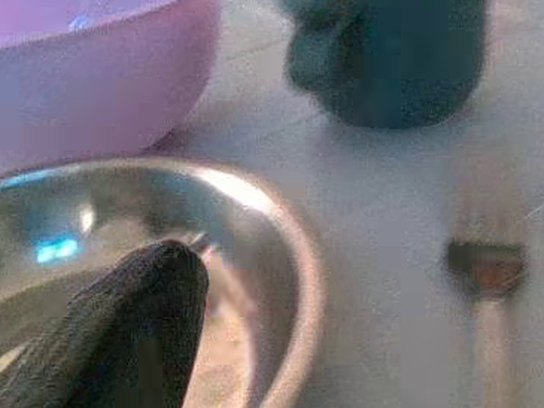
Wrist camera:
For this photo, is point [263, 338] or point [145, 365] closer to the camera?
point [145, 365]

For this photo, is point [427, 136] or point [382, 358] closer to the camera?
point [382, 358]

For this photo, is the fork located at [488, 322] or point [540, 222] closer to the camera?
fork located at [488, 322]

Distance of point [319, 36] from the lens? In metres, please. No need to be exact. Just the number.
0.20

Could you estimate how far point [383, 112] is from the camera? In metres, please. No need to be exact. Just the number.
0.23

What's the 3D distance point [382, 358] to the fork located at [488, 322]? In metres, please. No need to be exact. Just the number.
0.03

